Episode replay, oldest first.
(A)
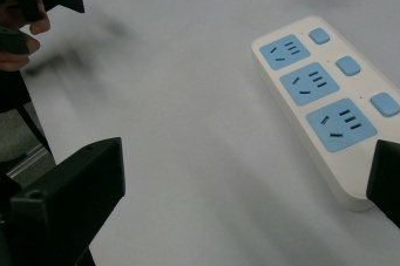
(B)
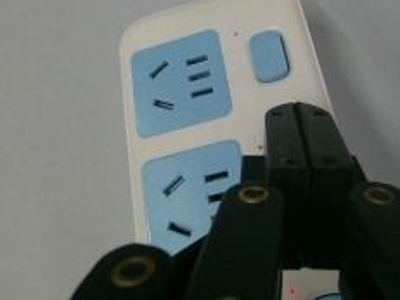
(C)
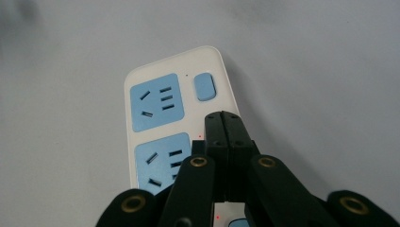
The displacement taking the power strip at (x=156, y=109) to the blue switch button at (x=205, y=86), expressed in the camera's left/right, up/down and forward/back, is 0.030 m right, 0.014 m up and 0.003 m back.
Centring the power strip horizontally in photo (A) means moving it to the left.
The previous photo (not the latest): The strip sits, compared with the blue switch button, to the left in the photo.
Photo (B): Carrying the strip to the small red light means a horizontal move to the right in the frame.
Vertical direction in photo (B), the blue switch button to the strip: down.
